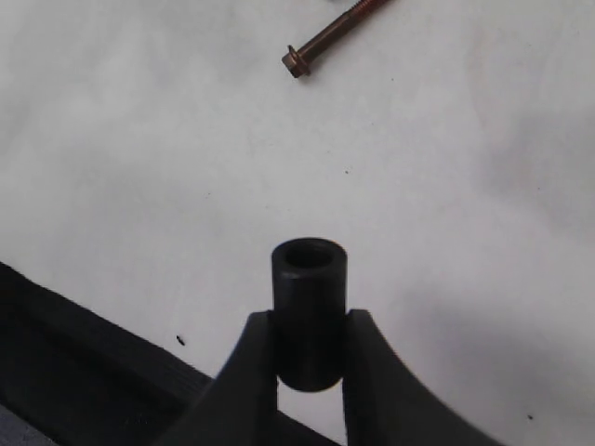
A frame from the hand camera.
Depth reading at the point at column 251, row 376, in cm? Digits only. 8.6
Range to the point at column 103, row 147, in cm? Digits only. 31.4
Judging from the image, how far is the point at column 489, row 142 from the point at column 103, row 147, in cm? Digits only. 24.4
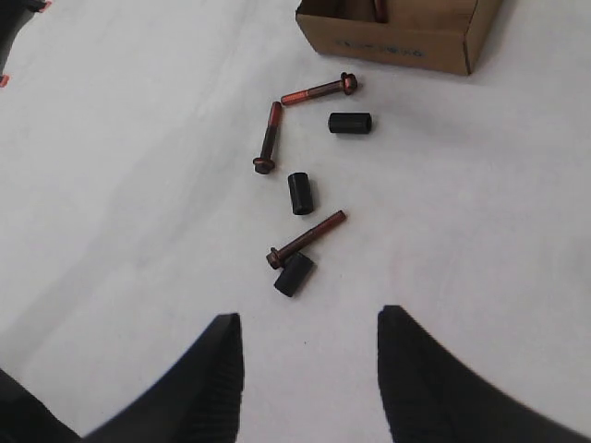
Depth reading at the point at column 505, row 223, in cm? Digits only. 30.4
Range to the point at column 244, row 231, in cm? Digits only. 38.8
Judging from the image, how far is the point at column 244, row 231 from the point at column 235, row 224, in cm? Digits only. 1.1
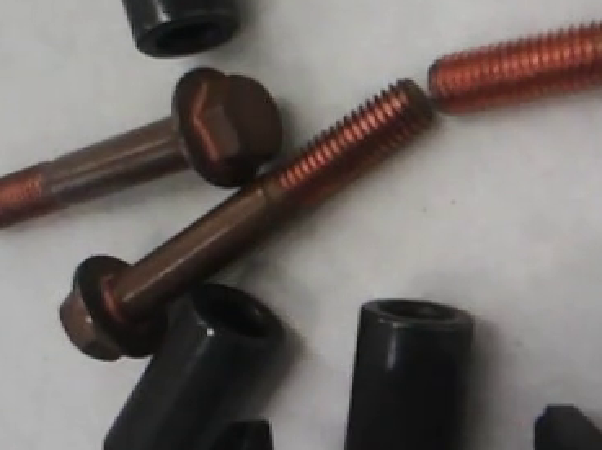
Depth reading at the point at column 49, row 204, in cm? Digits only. 14.8
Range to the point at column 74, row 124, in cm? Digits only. 15.3
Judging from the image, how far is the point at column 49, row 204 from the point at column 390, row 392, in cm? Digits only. 7.2
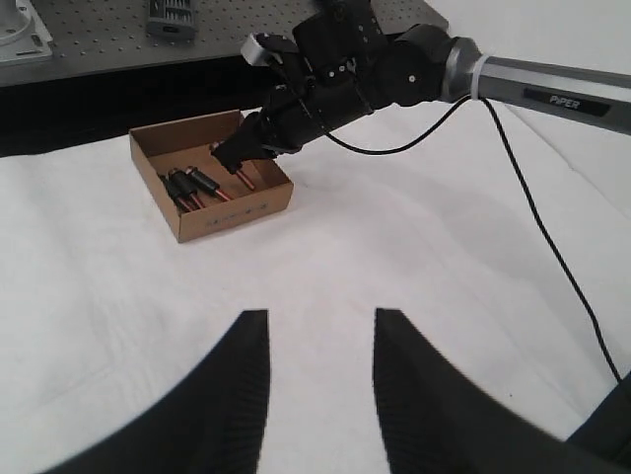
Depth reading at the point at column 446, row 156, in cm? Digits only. 81.7
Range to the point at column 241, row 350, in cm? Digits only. 9.4
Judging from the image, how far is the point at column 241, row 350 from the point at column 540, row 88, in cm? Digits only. 39.9
